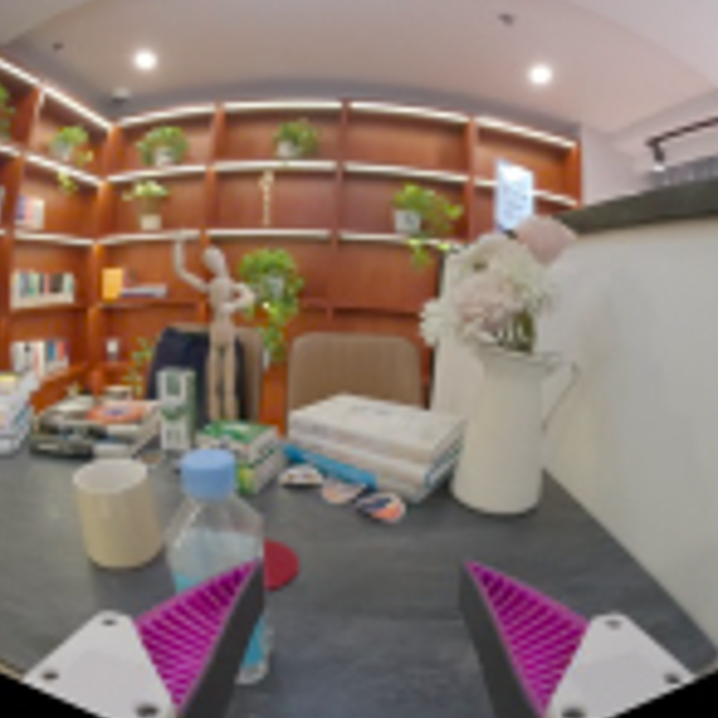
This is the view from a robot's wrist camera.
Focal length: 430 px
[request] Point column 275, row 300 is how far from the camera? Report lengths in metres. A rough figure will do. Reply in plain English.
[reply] Point column 275, row 300 sits about 2.4 meters away.
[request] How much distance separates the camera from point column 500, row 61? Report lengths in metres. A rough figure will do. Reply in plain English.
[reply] Somewhere near 1.8 meters.
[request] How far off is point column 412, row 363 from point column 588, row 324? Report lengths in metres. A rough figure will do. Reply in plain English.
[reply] roughly 0.8 meters
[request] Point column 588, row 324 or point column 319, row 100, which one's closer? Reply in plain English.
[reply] Should be point column 588, row 324.
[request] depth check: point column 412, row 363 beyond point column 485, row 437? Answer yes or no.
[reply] Yes
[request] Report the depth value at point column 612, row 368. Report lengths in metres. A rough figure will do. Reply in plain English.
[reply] It's roughly 0.5 meters from the lens.
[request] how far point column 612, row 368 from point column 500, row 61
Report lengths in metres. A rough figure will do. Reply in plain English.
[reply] About 2.2 meters.
